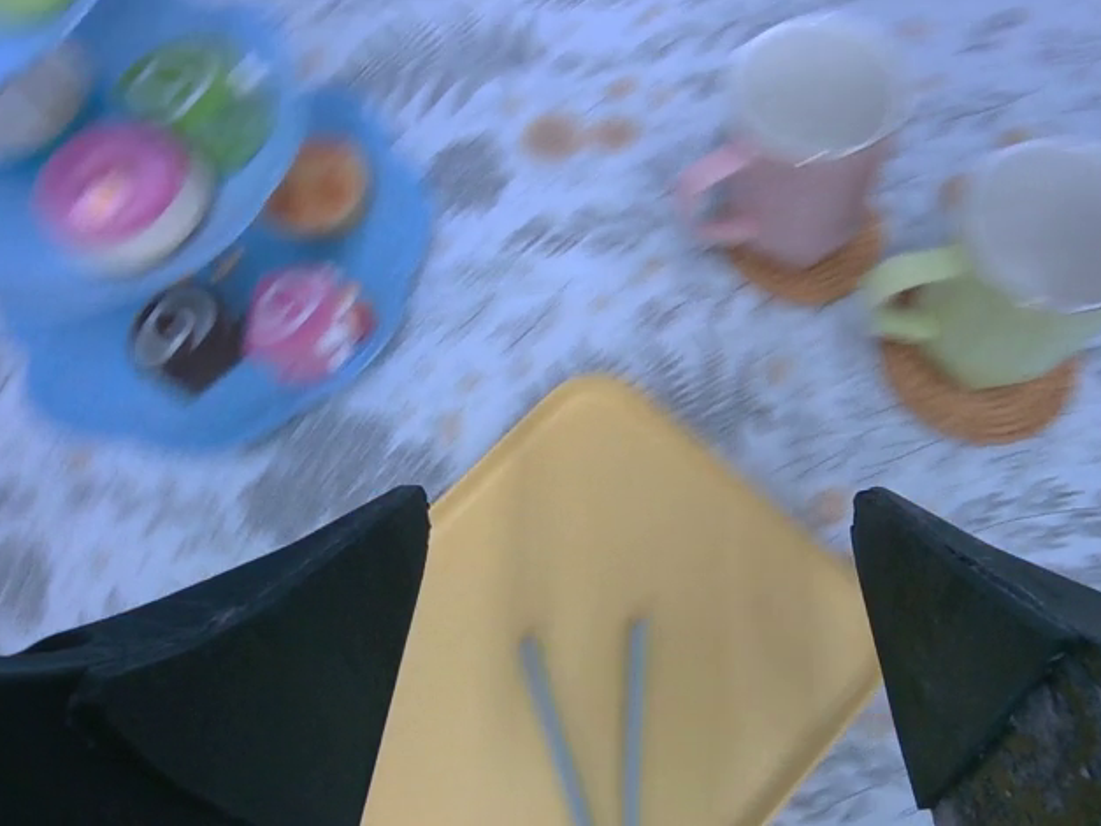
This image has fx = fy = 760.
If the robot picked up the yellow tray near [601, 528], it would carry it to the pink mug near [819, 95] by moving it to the right in the frame.
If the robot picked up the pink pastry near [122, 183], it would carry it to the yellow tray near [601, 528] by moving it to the right in the frame.
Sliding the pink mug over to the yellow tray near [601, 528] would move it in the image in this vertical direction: down.
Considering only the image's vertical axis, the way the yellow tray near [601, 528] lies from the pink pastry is down.
